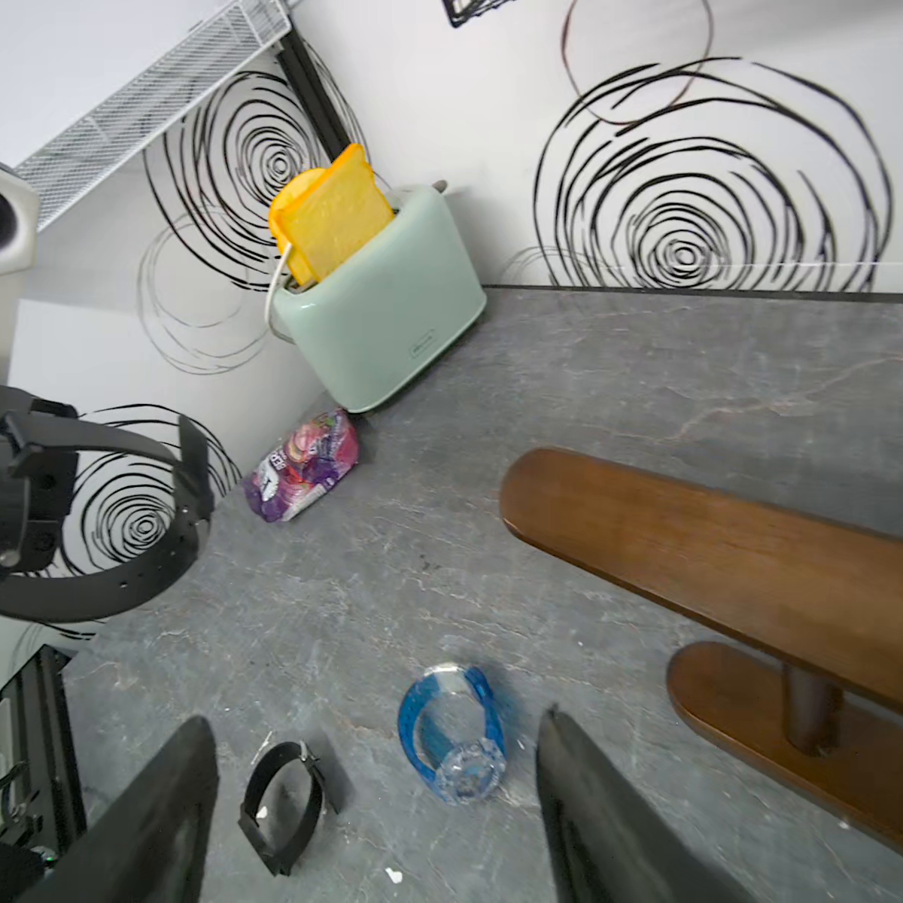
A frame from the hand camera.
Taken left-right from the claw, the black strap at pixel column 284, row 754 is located 2.8 inches left.
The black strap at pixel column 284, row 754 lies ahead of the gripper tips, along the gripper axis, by 7.0 inches.
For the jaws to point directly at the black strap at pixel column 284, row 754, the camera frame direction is down.
